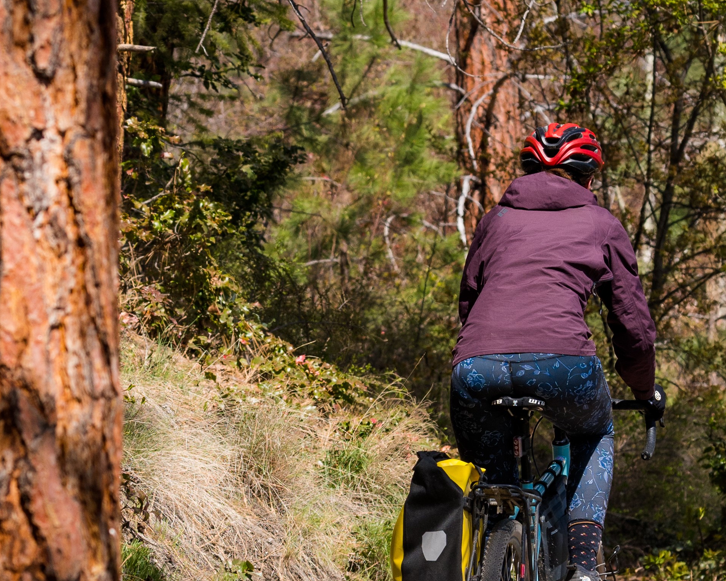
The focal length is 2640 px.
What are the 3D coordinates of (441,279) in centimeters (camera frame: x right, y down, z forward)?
(91, -13, 3077)

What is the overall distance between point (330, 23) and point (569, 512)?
27.2 m

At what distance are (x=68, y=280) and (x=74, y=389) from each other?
0.62 feet

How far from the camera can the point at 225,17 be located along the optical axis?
69.5 feet

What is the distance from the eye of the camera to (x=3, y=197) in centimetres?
447

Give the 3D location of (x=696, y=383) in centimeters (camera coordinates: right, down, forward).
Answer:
(358, 100, 2852)

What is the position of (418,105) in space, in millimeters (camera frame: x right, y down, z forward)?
(693, -2327, 33376)

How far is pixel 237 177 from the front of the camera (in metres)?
23.7

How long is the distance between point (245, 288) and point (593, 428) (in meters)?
13.5

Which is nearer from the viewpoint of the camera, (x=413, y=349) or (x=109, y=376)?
(x=109, y=376)

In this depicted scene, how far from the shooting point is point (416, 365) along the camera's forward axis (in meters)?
25.3

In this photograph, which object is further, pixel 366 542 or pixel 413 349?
pixel 413 349

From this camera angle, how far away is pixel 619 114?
82.8 feet

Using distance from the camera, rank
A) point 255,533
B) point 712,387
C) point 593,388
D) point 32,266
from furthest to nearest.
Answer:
point 712,387
point 255,533
point 593,388
point 32,266

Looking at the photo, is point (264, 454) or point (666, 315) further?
point (666, 315)

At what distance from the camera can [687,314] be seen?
90.7ft

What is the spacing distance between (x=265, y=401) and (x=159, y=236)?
209 centimetres

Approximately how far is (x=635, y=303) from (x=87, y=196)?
606 centimetres

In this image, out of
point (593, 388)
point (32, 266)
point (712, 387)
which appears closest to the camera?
point (32, 266)

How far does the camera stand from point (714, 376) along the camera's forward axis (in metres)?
36.5

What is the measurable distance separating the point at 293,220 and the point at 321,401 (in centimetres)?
1325

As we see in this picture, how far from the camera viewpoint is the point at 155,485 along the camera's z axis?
1415 cm

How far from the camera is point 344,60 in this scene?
110 feet
